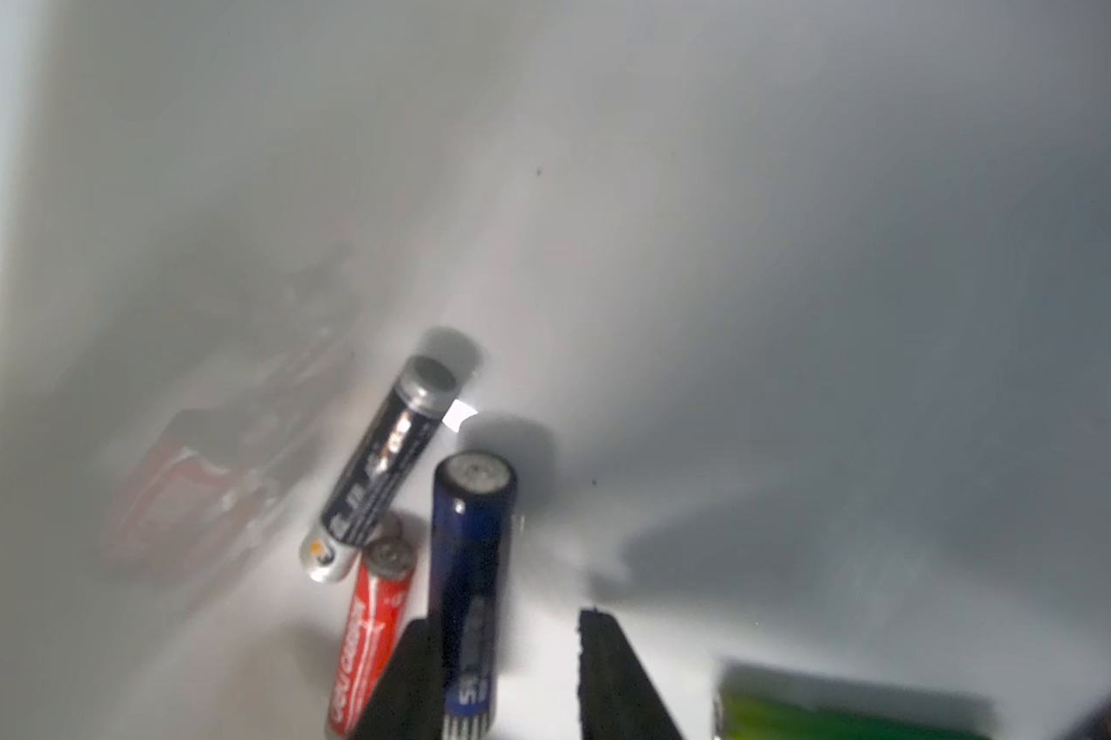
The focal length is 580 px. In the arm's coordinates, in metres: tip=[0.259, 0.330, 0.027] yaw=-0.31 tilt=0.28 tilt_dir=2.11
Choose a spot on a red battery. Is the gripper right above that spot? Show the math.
Red battery: pixel (386, 556)
Where the gripper would land: (499, 622)
Gap right in the image ≈ -0.021 m
Gap up in the image ≈ 0.006 m
Image right, in the arm's axes = (cos(yaw), sin(yaw)) = (cos(-0.31), sin(-0.31)) = (0.952, -0.305)
Image up, in the arm's axes = (-sin(yaw), cos(yaw)) = (0.305, 0.952)
Move = gap right * image right + gap up * image up = -0.021 * (0.952, -0.305) + 0.006 * (0.305, 0.952) = (-0.018, 0.012) m
Target = tip + move = (0.259, 0.330) + (-0.018, 0.012) = (0.241, 0.342) m
Distance to move = sqrt((-0.018)^2 + 0.012^2) = 0.022 m
Lined up (within 0.02 m)? 0.022 >= 0.02, so no
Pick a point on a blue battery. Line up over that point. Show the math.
Blue battery: pixel (473, 502)
Where the gripper would land: (499, 622)
Gap right in the image ≈ -0.004 m
Gap up in the image ≈ 0.021 m
Image right, in the arm's axes = (cos(yaw), sin(yaw)) = (cos(-0.31), sin(-0.31)) = (0.952, -0.305)
Image up, in the arm's axes = (-sin(yaw), cos(yaw)) = (0.305, 0.952)
Move = gap right * image right + gap up * image up = -0.004 * (0.952, -0.305) + 0.021 * (0.305, 0.952) = (0.003, 0.021) m
Target = tip + move = (0.259, 0.330) + (0.003, 0.021) = (0.262, 0.351) m
Distance to move = sqrt(0.003^2 + 0.021^2) = 0.021 m
Already lined up (within 0.02 m)? 0.021 >= 0.02, so no
